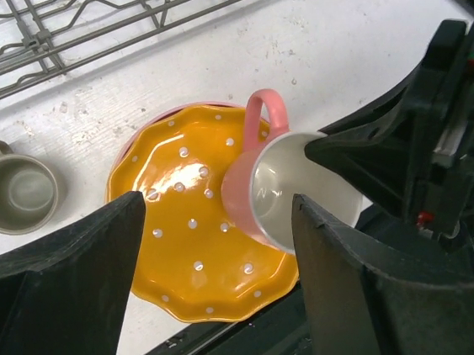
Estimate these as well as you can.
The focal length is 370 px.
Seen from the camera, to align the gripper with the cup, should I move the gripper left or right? Left
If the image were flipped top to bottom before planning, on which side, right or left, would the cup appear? Left
